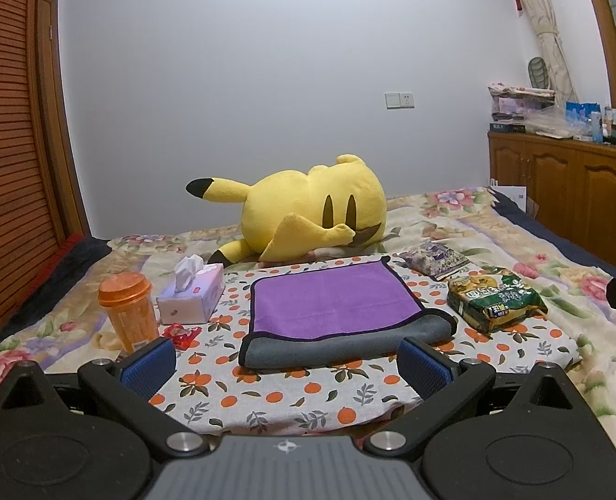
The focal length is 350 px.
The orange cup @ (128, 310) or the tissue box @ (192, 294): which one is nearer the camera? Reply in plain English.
Between the orange cup @ (128, 310) and the tissue box @ (192, 294), the one closer to the camera is the orange cup.
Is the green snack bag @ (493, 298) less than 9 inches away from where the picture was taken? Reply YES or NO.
NO
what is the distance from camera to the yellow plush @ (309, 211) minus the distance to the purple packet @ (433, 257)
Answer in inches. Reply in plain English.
The range offset of the yellow plush @ (309, 211) beyond the purple packet @ (433, 257) is 7.1 inches.
